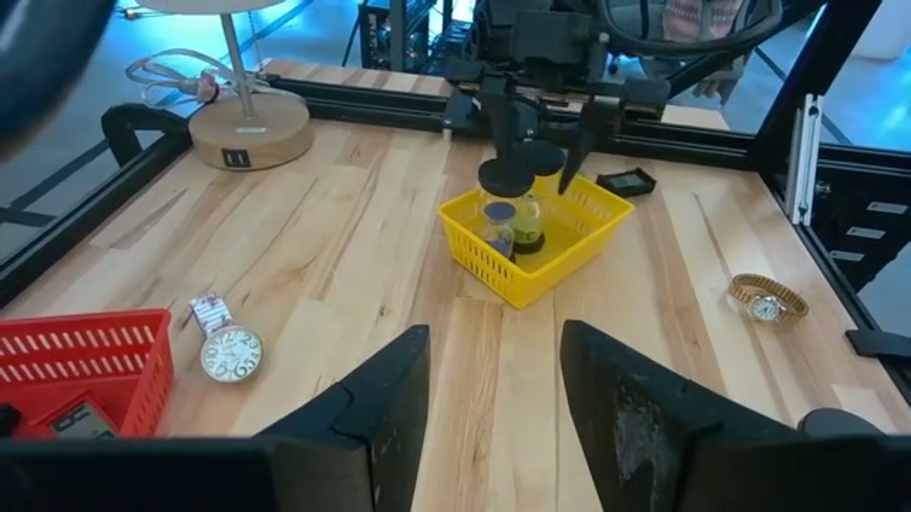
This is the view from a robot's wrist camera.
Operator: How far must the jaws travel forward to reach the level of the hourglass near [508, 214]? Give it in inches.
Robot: Approx. 11 in.
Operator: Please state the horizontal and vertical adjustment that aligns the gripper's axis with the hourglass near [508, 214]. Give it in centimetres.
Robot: Right by 3 cm and down by 4 cm.
